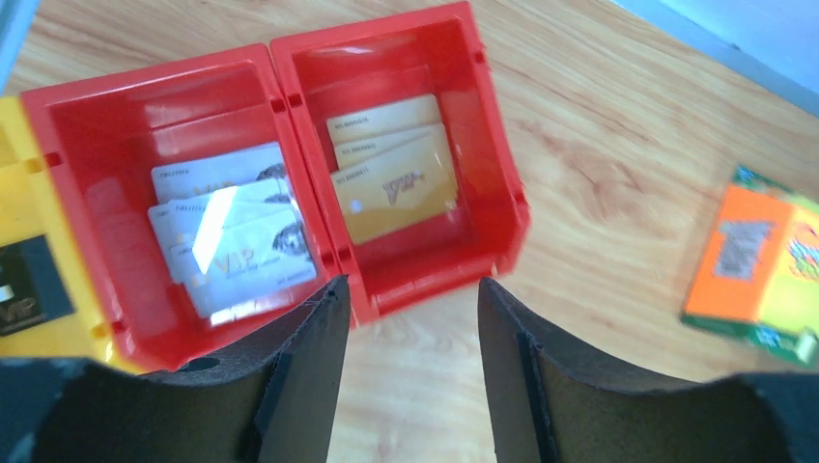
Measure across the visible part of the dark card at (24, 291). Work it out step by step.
Actual size ≈ 5.4 cm
Endpoints: (8, 245), (36, 324)
Size in the image = √((36 - 8)² + (324 - 245)²) = 84 px
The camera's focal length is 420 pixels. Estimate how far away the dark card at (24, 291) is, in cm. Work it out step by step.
Distance = focal length · actual size / size in the image = 420 · 5.4 / 84 = 27.0 cm
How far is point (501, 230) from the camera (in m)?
0.29
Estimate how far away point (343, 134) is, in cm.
30.6
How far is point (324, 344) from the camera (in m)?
0.10
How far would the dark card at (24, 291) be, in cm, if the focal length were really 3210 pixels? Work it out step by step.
Distance = focal length · actual size / size in the image = 3210 · 5.4 / 84 = 206.4 cm
